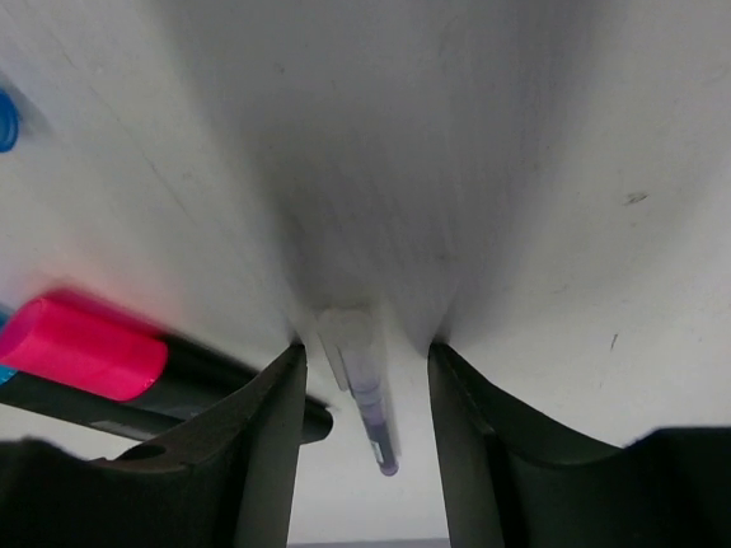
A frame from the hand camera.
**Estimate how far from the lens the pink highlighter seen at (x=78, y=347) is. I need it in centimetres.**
Roughly 11.8cm

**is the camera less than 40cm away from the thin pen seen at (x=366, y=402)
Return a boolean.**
True

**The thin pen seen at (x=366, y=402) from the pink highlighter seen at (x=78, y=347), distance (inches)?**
Roughly 3.5in

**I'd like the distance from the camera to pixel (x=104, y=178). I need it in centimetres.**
Roughly 8.9cm

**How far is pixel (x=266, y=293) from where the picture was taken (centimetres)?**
Roughly 12.0cm

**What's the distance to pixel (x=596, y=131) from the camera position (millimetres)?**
Roughly 80mm

